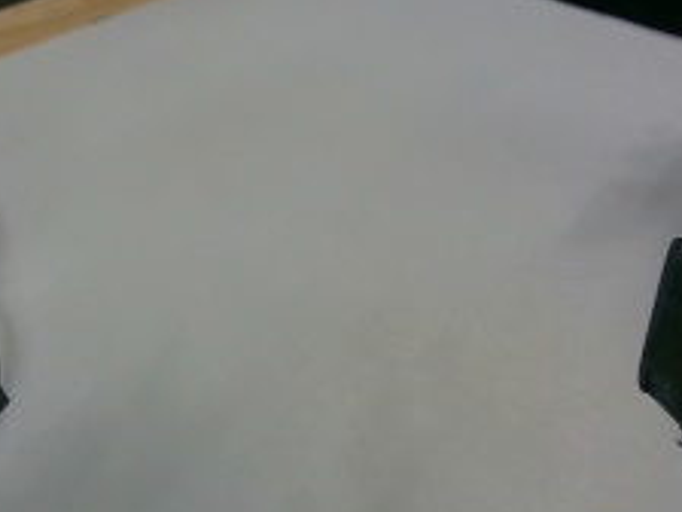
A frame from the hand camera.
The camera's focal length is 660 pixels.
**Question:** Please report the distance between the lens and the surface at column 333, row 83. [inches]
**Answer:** 15.9

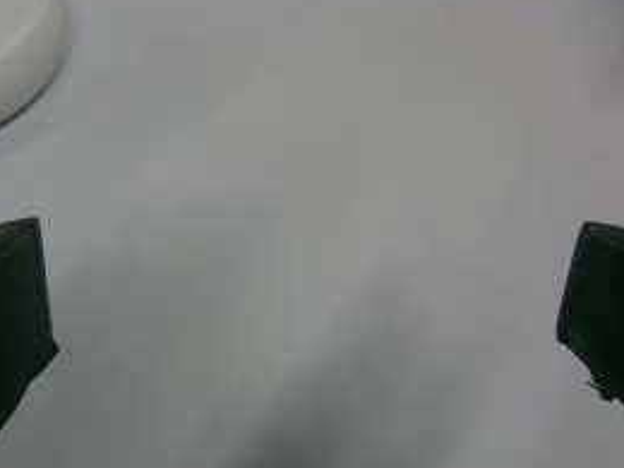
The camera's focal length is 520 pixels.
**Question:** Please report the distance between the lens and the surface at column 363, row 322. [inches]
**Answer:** 6.8

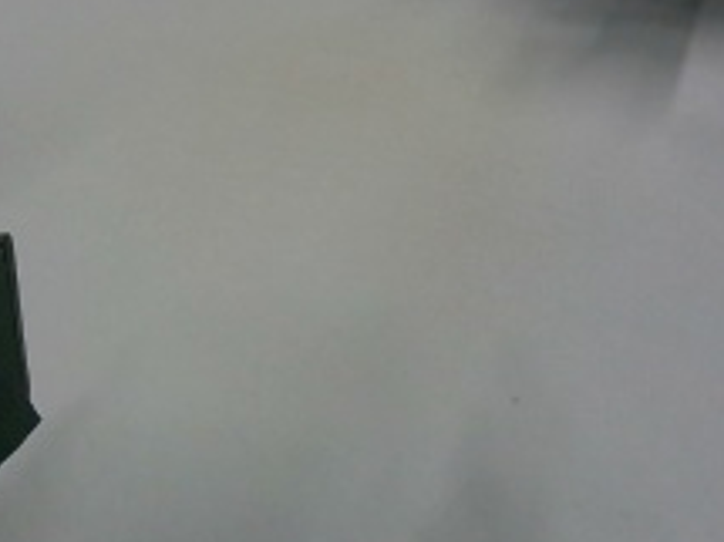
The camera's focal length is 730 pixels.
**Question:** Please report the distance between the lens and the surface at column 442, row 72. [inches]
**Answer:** 12.2

